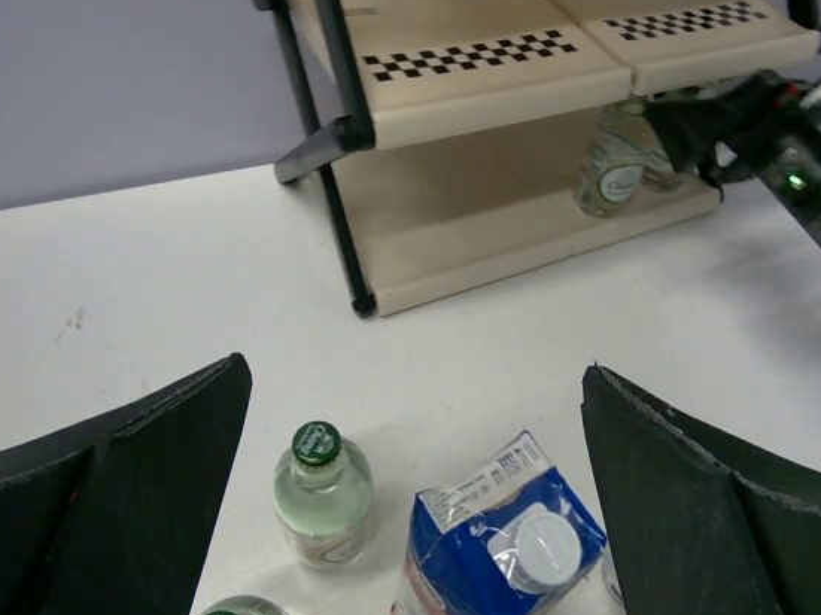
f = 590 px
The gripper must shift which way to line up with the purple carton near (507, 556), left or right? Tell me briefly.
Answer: Relative to the end effector, the purple carton near (507, 556) falls on the right.
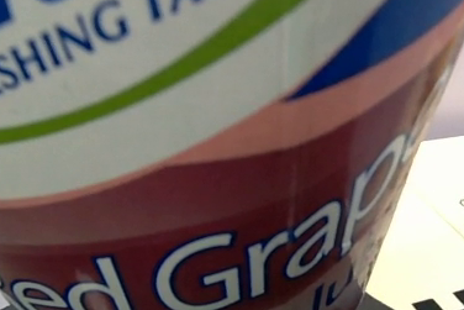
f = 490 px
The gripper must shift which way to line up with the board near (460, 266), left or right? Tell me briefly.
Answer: Relative to the end effector, the board near (460, 266) falls on the right.
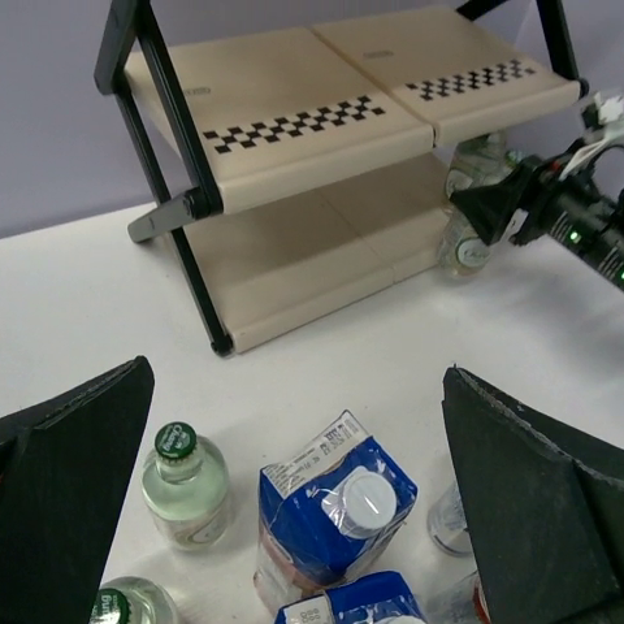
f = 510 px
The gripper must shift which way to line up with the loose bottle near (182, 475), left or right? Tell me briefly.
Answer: Relative to the end effector, the loose bottle near (182, 475) falls on the left.
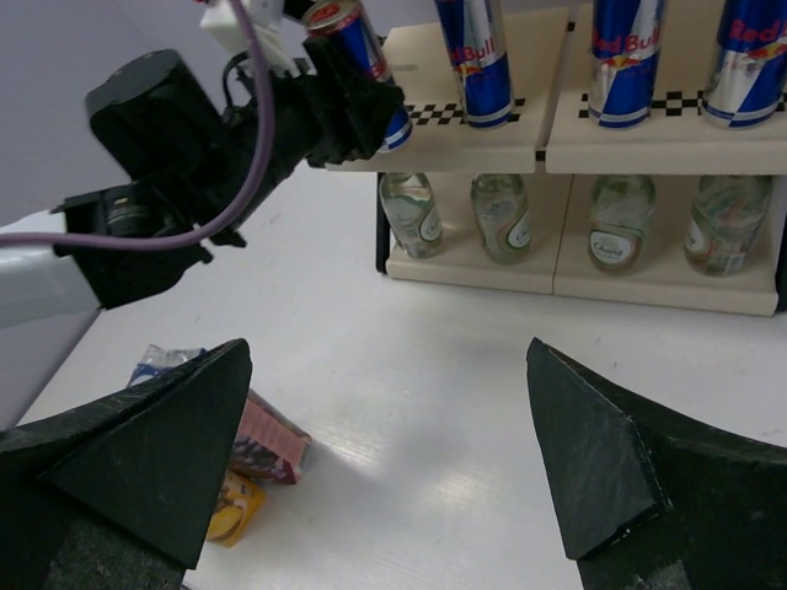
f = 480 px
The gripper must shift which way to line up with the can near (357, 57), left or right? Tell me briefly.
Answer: Relative to the end effector, the can near (357, 57) falls on the left.
